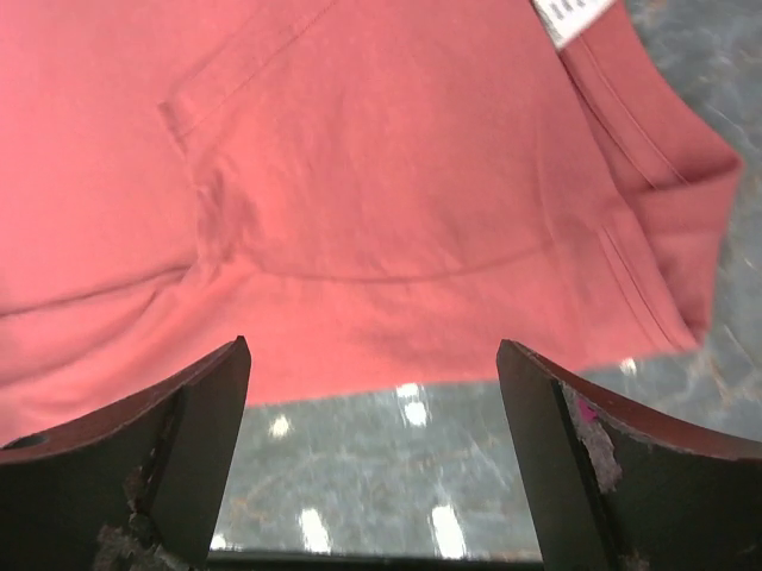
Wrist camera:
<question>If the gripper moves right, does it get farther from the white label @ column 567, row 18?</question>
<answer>No</answer>
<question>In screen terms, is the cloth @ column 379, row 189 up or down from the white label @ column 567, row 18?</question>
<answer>Down</answer>
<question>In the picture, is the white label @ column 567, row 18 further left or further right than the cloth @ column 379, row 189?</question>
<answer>Right</answer>
